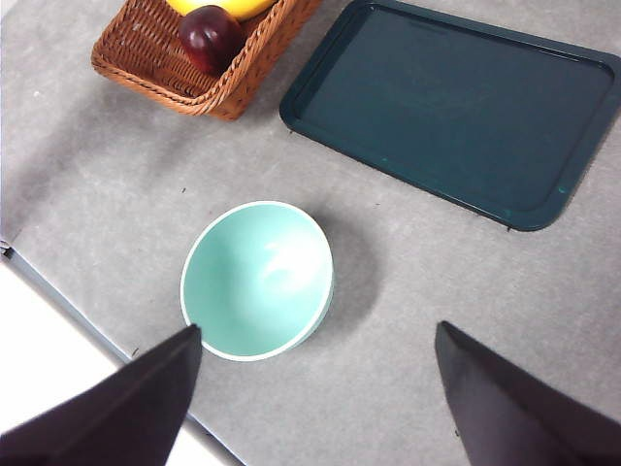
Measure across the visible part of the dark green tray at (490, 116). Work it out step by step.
Actual span ≈ 26.7 cm
Edge pixels: (325, 39), (592, 154)
Span in pixels = √((592 − 325)² + (154 − 39)²) = 291 px
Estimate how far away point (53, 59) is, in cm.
58.1
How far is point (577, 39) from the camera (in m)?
0.37
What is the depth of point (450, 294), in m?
0.33
